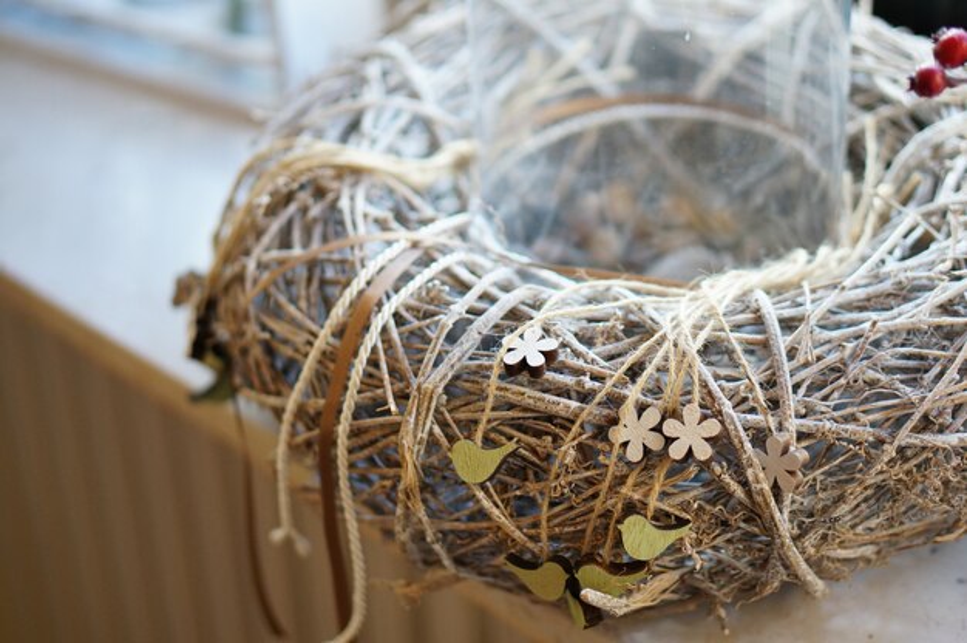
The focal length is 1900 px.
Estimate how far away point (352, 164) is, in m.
0.800
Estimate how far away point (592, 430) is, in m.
0.670
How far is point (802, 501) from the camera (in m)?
0.670
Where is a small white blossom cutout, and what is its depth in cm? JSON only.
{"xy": [530, 353], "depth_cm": 66.7}
